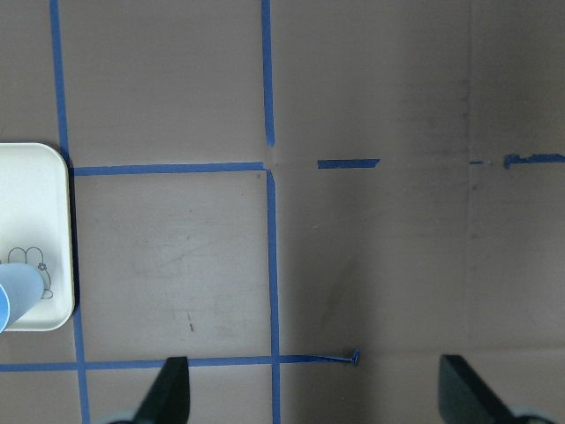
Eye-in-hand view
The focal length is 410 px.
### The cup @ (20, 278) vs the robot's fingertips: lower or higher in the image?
higher

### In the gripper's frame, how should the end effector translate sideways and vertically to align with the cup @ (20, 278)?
303 millimetres left, 44 millimetres down

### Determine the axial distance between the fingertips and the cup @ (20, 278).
285 millimetres

